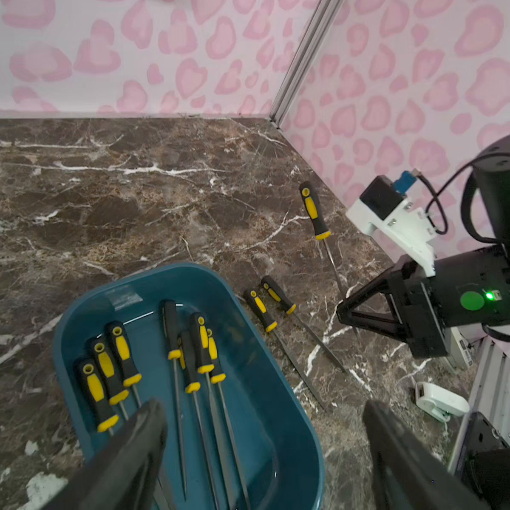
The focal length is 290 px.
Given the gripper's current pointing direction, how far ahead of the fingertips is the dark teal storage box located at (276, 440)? 12.1 cm.
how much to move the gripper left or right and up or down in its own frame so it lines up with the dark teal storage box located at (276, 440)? 1.4 cm to the right, then 20.8 cm down.
